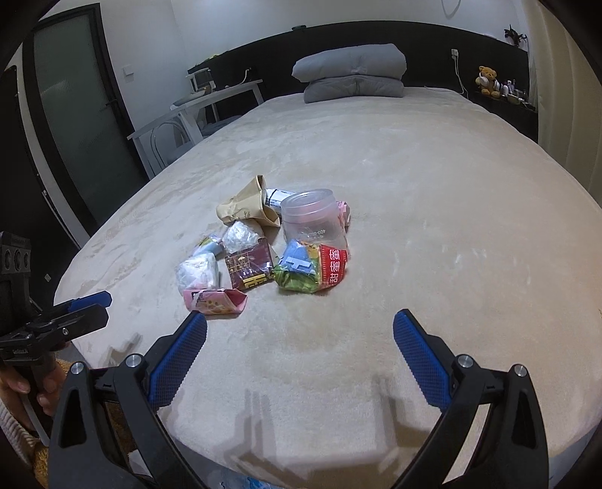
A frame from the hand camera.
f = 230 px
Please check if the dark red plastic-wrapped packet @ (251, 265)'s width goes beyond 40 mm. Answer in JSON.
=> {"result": true}
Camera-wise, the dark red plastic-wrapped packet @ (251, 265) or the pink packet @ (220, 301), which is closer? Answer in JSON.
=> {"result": "pink packet"}
